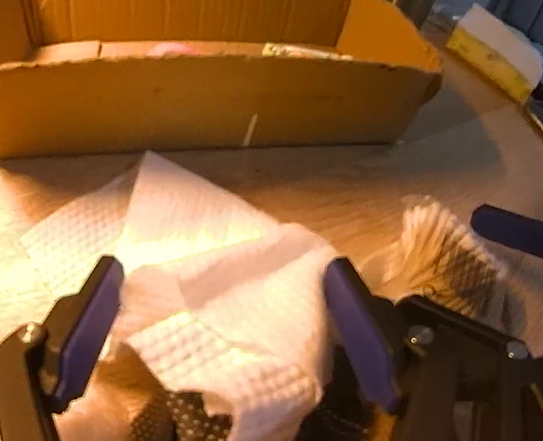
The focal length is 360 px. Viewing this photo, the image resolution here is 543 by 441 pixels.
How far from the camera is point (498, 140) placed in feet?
0.91

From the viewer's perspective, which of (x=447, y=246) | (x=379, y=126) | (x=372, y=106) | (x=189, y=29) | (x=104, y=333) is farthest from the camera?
(x=189, y=29)

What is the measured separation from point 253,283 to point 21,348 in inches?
3.02

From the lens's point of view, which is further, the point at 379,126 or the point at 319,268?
the point at 379,126

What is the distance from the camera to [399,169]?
0.22 metres

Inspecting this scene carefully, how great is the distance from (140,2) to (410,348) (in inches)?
9.89

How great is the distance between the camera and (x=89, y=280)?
0.09 metres

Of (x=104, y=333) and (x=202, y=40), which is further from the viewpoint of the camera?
(x=202, y=40)

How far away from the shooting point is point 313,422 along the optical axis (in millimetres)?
111

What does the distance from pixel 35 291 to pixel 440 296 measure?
0.576 ft

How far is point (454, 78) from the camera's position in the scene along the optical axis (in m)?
0.32

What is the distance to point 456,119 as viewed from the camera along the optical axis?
0.27 m

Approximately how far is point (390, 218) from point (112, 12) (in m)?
0.23

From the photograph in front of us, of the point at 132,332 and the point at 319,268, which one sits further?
the point at 319,268

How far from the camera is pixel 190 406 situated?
91 mm

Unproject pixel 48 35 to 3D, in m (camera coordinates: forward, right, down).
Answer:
(0.193, -0.159, -0.131)

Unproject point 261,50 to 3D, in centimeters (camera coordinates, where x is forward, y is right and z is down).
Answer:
(25.3, -0.5, -13.1)

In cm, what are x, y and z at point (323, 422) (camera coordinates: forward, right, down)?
(11.1, 2.1, 7.2)

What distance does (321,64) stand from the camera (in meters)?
0.14

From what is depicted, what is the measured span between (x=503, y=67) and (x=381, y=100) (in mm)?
270

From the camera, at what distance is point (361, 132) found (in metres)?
0.21

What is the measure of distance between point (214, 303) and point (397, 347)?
0.06 m

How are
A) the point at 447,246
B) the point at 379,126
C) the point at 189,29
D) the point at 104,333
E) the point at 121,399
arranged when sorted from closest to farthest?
the point at 104,333
the point at 121,399
the point at 447,246
the point at 379,126
the point at 189,29
